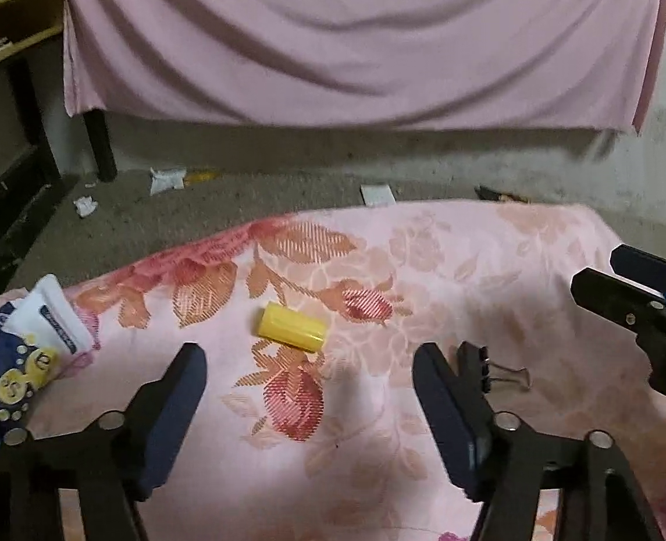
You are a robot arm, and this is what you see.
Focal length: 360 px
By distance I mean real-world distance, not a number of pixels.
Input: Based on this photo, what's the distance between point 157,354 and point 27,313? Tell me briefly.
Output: 6.4 cm
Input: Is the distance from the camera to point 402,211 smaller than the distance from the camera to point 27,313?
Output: no
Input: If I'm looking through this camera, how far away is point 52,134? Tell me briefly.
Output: Maybe 88.8 cm.
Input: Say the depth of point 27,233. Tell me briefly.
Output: 79.8 cm, roughly.
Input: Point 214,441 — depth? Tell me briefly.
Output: Close to 11.4 cm.
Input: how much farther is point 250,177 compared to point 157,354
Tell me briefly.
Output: Point 250,177 is farther by 92.1 cm.
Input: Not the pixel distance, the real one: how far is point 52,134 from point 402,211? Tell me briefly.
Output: Roughly 128.7 cm in a straight line.
